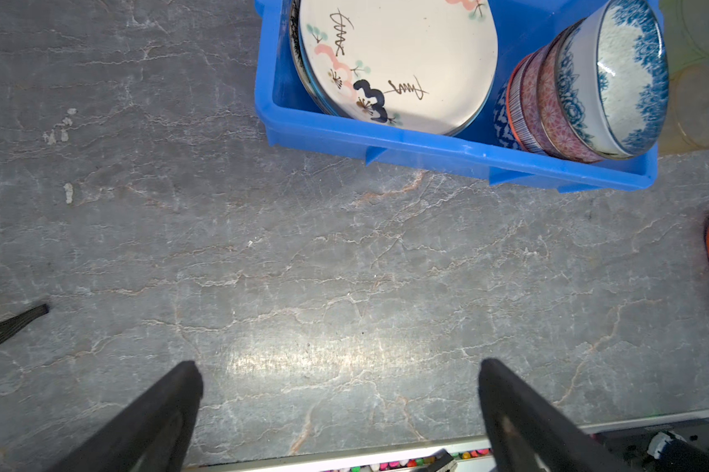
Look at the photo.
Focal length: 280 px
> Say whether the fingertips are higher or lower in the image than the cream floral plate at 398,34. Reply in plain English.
The fingertips are lower in the image.
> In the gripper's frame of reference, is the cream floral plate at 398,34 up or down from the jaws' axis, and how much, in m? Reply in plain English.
0.115 m up in the wrist view.
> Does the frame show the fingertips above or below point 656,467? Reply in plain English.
The fingertips appear above point 656,467 in the frame.
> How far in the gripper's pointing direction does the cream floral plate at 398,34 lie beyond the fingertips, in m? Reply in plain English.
Close to 0.269 m.
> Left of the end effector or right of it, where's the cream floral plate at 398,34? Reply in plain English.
Right.
